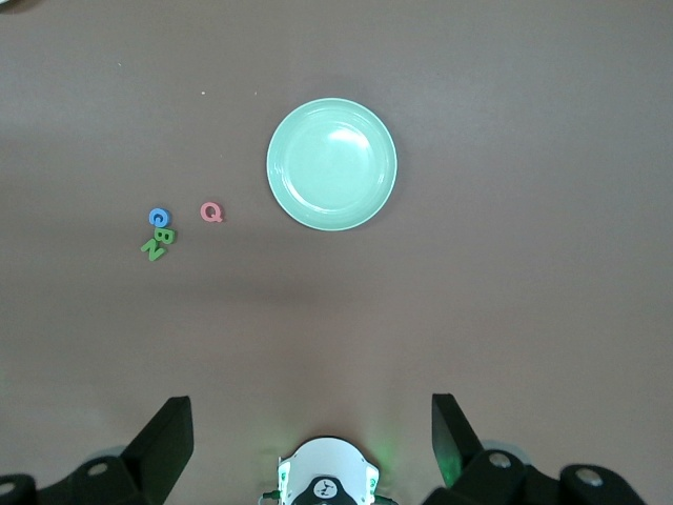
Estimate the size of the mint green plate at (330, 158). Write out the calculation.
Physical size ~ 19.8 cm
Edge pixels: (331, 98), (331, 229)
Size in the image = 229 - 98 = 131 px
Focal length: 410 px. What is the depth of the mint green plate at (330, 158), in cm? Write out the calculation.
Depth = focal length * physical size / size in the image = 410 * 19.8 / 131 = 62.0 cm
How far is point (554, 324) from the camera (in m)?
0.69
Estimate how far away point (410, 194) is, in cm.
64.8
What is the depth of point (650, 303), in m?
0.67
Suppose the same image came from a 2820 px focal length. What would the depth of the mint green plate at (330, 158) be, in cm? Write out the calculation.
Depth = focal length * physical size / size in the image = 2820 * 19.8 / 131 = 426.2 cm
